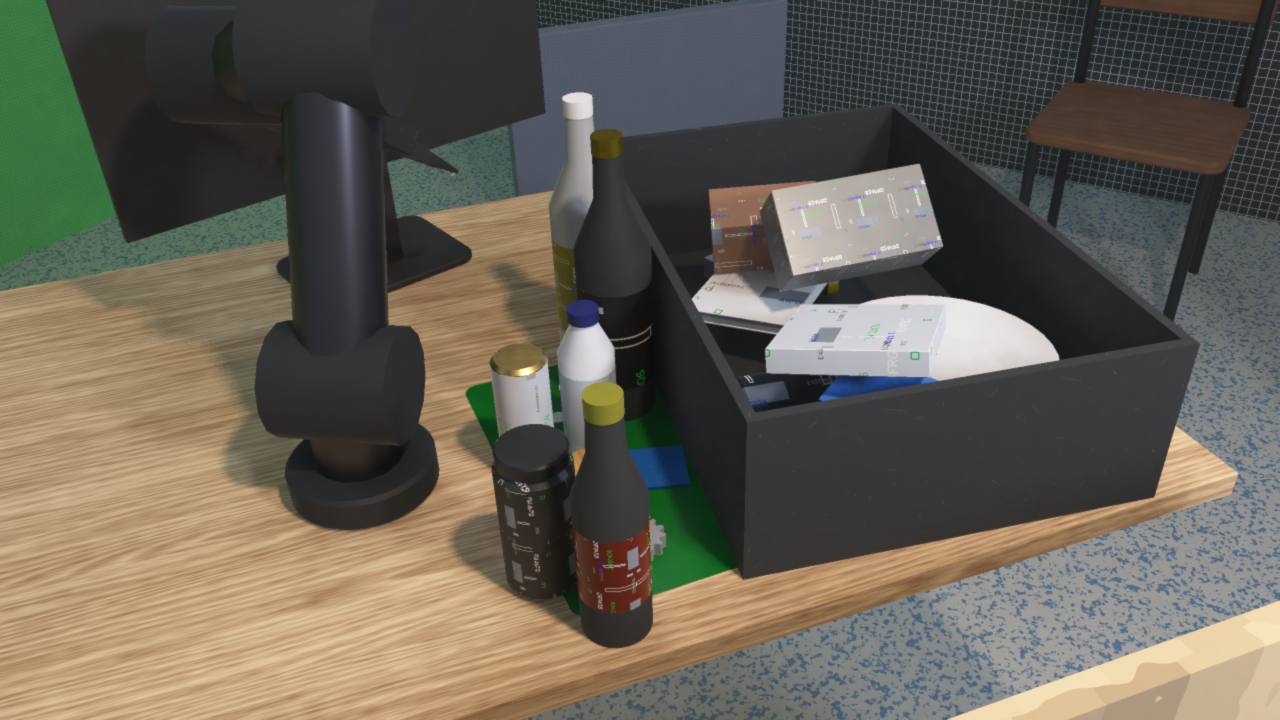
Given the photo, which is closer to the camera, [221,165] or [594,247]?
[594,247]

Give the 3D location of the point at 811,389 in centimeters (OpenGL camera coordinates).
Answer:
(16.4, -2.8, -104.0)

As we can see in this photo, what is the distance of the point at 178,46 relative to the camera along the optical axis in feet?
3.233

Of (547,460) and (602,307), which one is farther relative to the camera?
(602,307)

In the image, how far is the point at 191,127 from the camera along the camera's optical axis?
1214mm

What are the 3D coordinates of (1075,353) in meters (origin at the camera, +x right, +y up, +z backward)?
(0.433, 0.006, -1.079)

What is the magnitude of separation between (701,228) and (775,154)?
13.4 centimetres

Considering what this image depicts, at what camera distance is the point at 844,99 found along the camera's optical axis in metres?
3.679

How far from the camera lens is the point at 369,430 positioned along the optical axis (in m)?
0.958

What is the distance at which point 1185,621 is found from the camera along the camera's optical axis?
6.198 feet

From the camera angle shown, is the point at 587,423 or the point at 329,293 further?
the point at 329,293

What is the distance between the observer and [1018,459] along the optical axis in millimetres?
938

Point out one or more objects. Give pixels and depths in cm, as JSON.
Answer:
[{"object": "box", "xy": [850, 227], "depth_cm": 112.1}, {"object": "bottle", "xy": [611, 527], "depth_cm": 80.6}]

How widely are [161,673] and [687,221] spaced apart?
82.3 cm

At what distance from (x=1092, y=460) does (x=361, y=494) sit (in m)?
0.658

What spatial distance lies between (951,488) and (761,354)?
33.8 cm

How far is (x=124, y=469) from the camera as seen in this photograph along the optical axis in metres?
1.095

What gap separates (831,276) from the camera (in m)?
1.148
